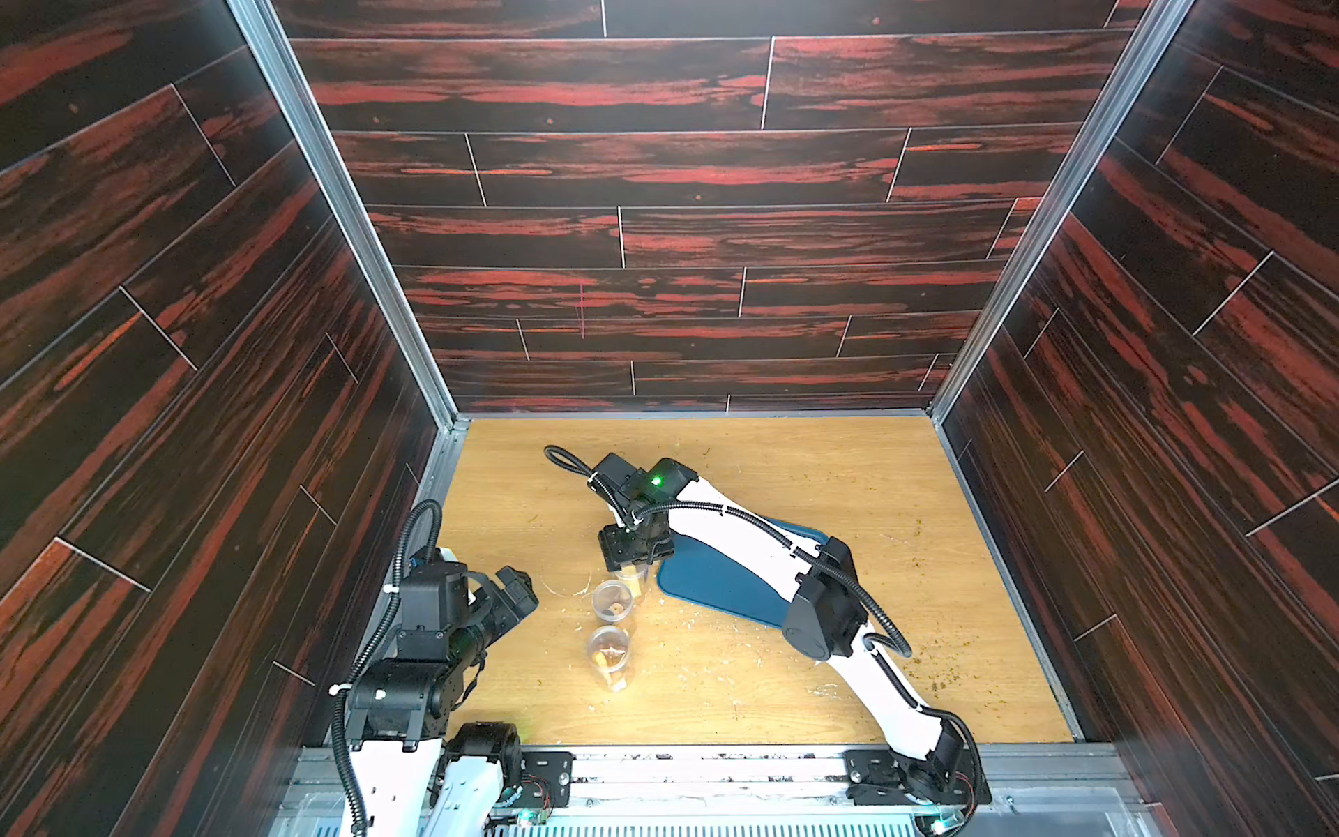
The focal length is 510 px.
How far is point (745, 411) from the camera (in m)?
1.236
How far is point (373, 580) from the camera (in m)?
0.968
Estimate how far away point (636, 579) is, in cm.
88.7
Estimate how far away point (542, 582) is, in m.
0.955
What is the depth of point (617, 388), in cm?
119.1
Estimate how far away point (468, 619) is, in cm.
55.0
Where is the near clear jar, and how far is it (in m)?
(609, 648), 0.791 m
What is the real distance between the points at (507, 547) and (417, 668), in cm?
53.5
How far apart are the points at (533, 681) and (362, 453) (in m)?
0.534
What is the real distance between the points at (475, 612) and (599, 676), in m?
0.268
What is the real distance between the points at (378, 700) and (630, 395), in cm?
85.5
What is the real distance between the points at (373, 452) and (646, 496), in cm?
62.4
